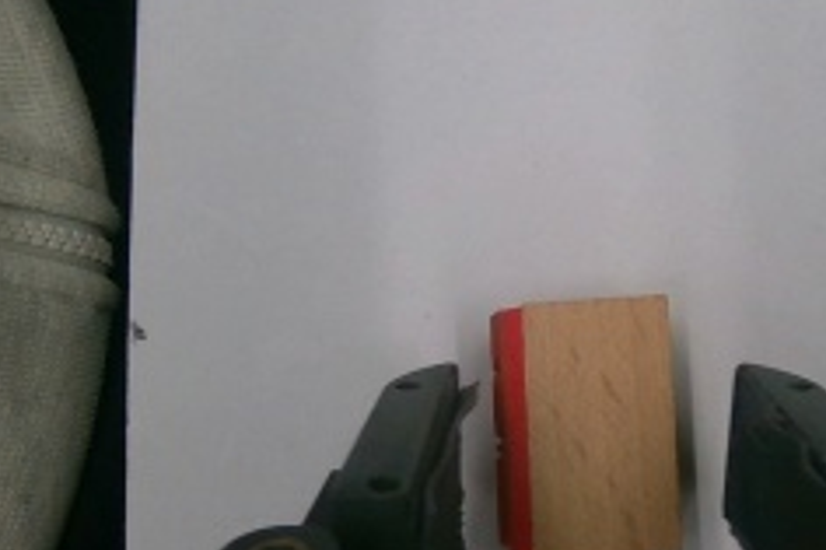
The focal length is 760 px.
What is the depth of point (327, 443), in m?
0.124
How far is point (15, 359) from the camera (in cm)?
16.4
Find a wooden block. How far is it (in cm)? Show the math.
Position in the image: (586, 401)
Endpoints: (503, 434), (674, 426)
Size in pixels = √((674 − 503)² + (434 − 426)²) = 171 px
True size ≈ 2.3 cm
Distance from the camera = focal length × true size / size in pixels = 760 × 2.3 / 171 = 10.2 cm
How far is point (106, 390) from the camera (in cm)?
18.2
